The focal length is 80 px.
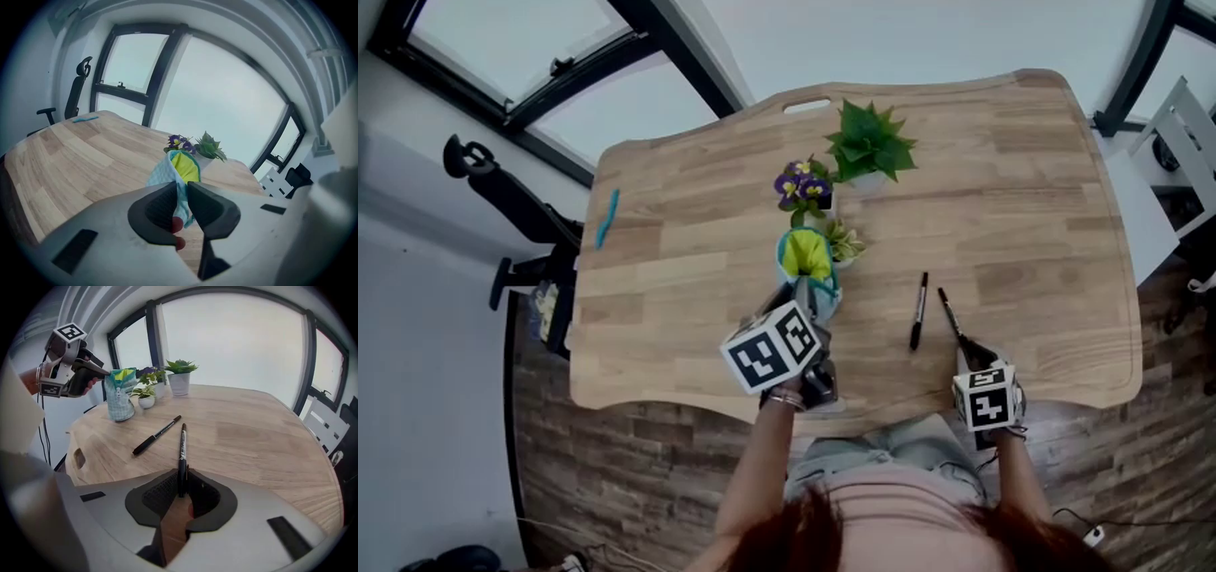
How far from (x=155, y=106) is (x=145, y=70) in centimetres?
42.0

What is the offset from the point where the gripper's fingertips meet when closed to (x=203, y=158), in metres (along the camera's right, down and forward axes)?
(0.079, 0.014, 0.209)

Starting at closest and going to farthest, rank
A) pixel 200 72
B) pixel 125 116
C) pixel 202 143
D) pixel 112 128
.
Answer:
pixel 202 143
pixel 112 128
pixel 200 72
pixel 125 116

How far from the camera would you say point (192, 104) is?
84.2cm

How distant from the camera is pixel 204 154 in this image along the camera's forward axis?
314 mm

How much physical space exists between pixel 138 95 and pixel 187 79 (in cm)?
53.3

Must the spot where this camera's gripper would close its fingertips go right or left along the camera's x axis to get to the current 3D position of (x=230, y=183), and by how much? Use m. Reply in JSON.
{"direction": "right", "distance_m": 0.249}

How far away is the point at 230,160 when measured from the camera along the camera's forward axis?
0.632m

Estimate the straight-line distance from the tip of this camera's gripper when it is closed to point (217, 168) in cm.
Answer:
41.6

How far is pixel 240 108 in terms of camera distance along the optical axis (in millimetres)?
807

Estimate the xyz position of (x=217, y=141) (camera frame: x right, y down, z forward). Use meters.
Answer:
(0.448, -0.009, 0.989)

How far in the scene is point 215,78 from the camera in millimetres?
707

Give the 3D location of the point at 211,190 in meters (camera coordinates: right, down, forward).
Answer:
(0.034, 0.052, 0.080)

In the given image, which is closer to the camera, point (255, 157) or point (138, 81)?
point (138, 81)

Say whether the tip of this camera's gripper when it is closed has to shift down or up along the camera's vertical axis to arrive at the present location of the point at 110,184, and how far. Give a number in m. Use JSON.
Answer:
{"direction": "down", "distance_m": 0.067}

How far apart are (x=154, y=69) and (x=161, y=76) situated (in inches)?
4.30

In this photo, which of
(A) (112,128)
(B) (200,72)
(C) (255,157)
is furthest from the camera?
(C) (255,157)

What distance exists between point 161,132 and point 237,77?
0.975 m

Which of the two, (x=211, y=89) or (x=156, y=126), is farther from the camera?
(x=156, y=126)

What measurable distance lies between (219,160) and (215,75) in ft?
2.717

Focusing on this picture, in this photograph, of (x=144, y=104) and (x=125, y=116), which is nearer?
(x=144, y=104)

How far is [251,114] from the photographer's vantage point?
2.677ft

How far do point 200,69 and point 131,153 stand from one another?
3.118 ft

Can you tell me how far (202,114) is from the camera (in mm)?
880

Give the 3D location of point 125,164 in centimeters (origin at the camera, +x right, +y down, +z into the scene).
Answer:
(-19.4, 8.0, 26.0)

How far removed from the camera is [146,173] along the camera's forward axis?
0.879 ft

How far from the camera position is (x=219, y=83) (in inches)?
28.68
